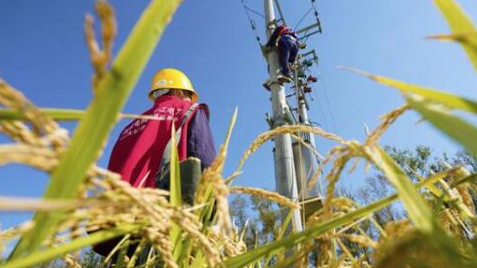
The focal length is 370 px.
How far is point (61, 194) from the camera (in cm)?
58.5
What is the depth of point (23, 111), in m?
0.591
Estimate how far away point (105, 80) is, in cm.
57.6
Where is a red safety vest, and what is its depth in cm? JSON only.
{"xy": [151, 141], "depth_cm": 203.3}
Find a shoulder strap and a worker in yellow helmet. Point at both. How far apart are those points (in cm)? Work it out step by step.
Shoulder strap: at (177, 140), depth ≈ 184.9 cm
Worker in yellow helmet: at (156, 145), depth ≈ 205.3 cm
Difference across the image ≈ 15.9 cm
Depth difference = 205.3 − 184.9 = 20.4 cm
Straight-line distance = √(difference across the image² + depth difference²) = √(15.9² + 20.4²) = 25.9 cm
